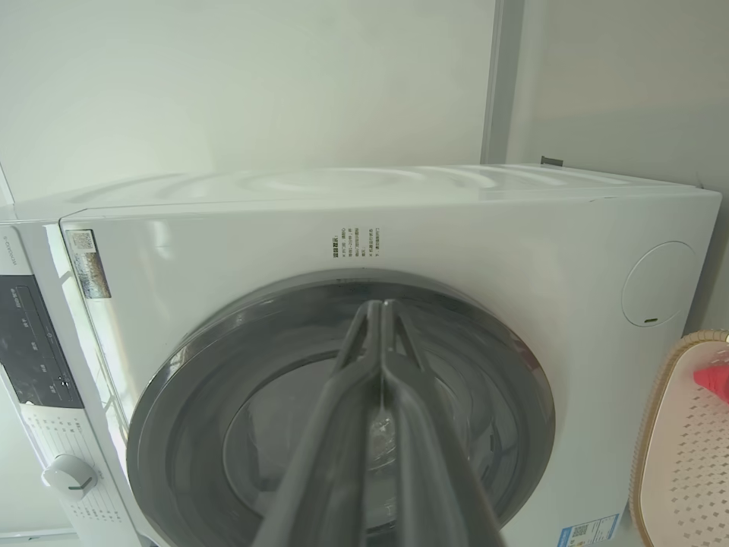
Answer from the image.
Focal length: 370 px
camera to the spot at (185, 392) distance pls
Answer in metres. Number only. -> 0.392
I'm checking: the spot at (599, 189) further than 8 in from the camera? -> yes
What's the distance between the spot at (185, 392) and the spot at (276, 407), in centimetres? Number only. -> 10.6
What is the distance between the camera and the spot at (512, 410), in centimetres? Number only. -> 42.6
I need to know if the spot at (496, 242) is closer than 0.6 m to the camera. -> yes
